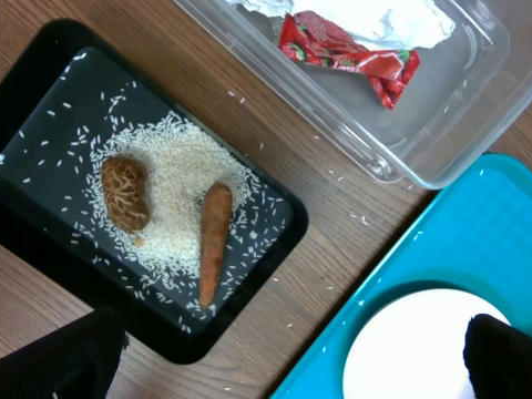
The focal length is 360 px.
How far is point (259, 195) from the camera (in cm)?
34.6
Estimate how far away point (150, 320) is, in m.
0.345
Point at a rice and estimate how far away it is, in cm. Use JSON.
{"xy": [188, 162], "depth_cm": 33.4}
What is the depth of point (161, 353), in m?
0.325
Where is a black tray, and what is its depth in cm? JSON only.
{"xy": [11, 211], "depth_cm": 32.8}
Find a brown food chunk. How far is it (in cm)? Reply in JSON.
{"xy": [124, 173], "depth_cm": 30.9}
